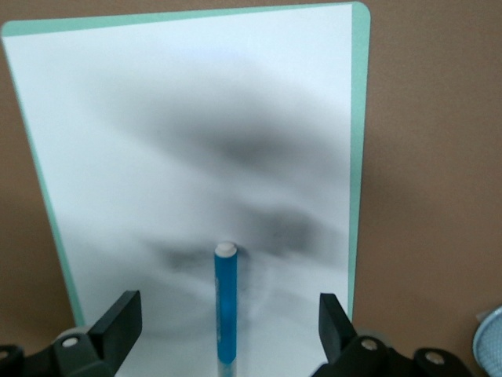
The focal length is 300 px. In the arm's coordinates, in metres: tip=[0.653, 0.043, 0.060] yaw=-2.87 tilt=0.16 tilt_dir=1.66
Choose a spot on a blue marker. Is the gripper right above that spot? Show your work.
Blue marker: at (225, 253)
Spot straight below the gripper: (239, 252)
Error right in the picture ≈ -0.009 m
Error up in the picture ≈ 0.001 m
Picture right, in the arm's axes = (cos(yaw), sin(yaw)) = (cos(-2.87), sin(-2.87)) = (-0.963, -0.268)
Picture up, in the arm's axes = (-sin(yaw), cos(yaw)) = (0.268, -0.963)
Move = error right × picture right + error up × picture up = -0.009 × (-0.963, -0.268) + 0.001 × (0.268, -0.963) = (0.009, 0.001) m
Target = tip + move = (0.653, 0.043) + (0.009, 0.001) = (0.662, 0.044) m
Distance to move = √(0.009² + 0.001²) = 0.009 m
Lined up (within 0.02 m)? 0.009 < 0.02, so yes
